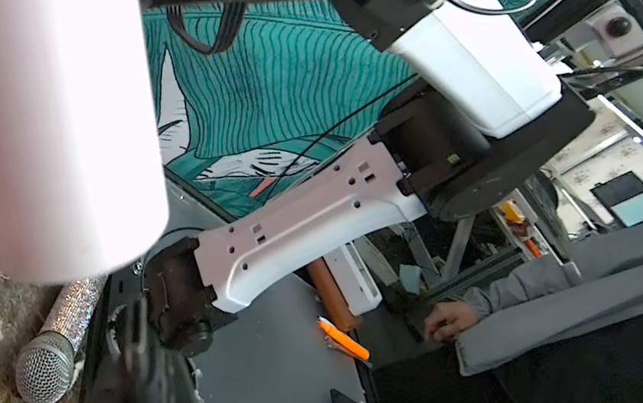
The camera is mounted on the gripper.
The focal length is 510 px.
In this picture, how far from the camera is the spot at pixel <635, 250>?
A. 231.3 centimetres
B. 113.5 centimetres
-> B
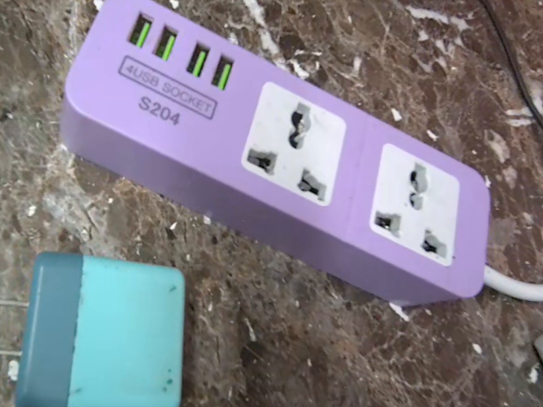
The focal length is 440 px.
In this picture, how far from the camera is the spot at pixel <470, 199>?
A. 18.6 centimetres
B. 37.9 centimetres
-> A
